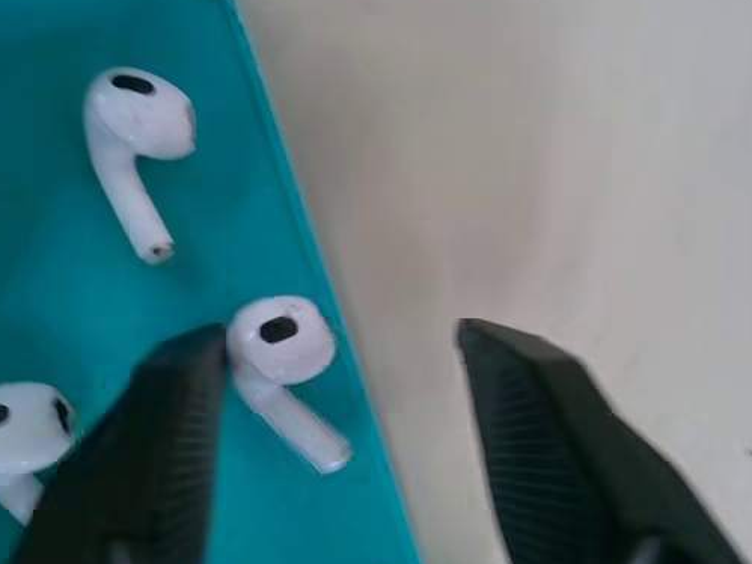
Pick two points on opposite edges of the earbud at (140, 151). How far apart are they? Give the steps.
Physical size: about 3.3 cm
Edges: (140, 70), (140, 255)
Size in pixels = 255 - 70 = 185 px
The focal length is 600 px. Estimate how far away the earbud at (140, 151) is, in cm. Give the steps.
Distance = focal length * physical size / size in pixels = 600 * 3.3 / 185 = 10.7 cm
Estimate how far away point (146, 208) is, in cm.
10.9
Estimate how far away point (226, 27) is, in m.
0.119
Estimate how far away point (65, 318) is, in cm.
11.0
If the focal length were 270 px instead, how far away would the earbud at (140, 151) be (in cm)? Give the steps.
Distance = focal length * physical size / size in pixels = 270 * 3.3 / 185 = 4.8 cm
